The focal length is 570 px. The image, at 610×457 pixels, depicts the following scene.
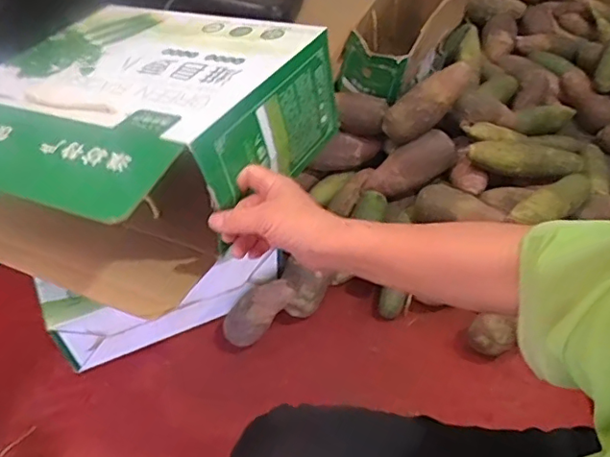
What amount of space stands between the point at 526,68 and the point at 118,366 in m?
1.07

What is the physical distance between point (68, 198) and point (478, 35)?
1167 millimetres

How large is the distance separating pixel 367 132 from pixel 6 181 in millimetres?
669

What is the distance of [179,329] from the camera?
0.92m

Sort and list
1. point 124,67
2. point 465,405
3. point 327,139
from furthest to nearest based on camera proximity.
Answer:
point 465,405 > point 327,139 > point 124,67

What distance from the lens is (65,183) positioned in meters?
0.50

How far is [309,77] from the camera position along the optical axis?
63.0 cm

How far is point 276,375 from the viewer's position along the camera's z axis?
2.874ft

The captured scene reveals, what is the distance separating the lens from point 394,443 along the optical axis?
40.1cm

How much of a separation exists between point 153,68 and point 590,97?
1.03m

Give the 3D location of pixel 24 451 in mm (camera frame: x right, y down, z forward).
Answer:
(-398, 318, 815)

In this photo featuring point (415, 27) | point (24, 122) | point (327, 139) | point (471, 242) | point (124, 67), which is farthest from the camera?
point (415, 27)

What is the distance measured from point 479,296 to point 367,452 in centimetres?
15.7

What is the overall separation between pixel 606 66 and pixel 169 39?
97.3 cm

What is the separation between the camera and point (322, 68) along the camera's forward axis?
65.5 centimetres

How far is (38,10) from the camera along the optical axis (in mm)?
1259

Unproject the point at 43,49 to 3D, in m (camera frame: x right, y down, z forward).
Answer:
(-0.329, -0.226, 0.723)

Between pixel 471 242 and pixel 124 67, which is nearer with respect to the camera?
pixel 471 242

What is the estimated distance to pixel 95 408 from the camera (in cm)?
84.0

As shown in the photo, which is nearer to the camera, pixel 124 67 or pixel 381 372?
pixel 124 67

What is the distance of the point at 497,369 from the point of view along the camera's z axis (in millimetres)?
875

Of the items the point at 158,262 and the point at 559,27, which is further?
the point at 559,27

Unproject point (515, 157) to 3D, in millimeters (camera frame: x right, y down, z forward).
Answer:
(364, -122, 967)
